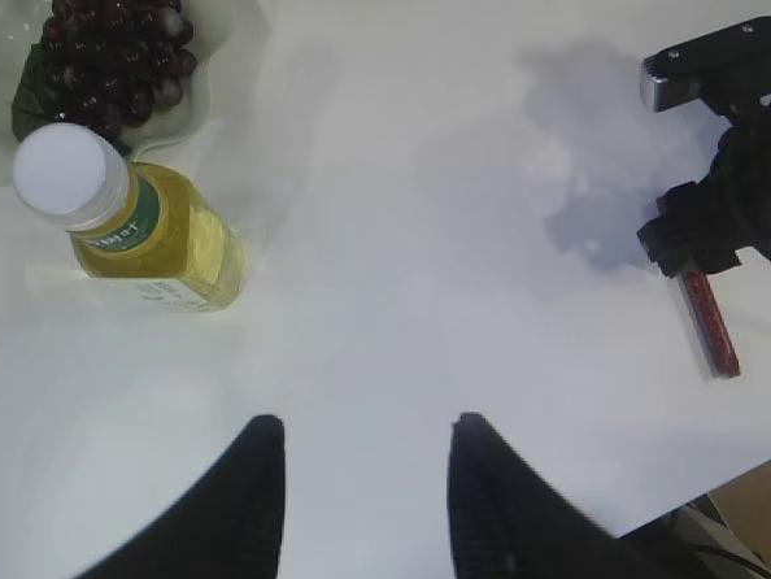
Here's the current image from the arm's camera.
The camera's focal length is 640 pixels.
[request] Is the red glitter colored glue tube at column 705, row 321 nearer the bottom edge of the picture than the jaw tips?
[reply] No
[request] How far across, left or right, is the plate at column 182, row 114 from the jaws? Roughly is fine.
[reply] 13 cm left
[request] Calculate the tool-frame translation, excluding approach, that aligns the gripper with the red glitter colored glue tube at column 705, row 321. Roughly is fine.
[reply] 23 cm right, 10 cm down
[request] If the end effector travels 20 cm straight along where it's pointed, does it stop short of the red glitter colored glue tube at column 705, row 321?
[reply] Yes
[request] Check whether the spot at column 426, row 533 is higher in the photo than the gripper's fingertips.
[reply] No
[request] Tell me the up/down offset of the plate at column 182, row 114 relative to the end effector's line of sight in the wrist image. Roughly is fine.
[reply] 3 cm up
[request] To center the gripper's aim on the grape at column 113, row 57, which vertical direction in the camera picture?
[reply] Up
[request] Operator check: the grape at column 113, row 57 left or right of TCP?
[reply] Left
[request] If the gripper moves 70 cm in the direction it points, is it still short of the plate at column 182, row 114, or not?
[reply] No
